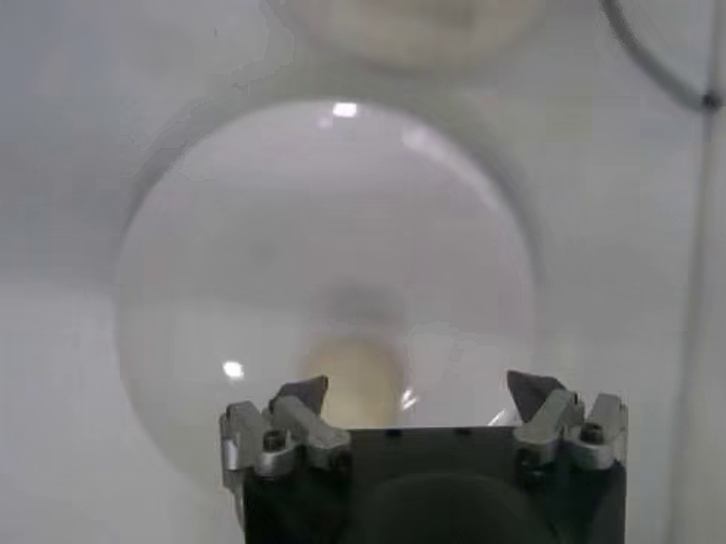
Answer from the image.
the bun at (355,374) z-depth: 37.2 centimeters.
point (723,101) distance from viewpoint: 42.2 centimeters.
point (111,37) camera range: 38.3 centimeters.
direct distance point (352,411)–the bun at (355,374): 2.9 centimeters.
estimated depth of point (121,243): 37.7 centimeters.
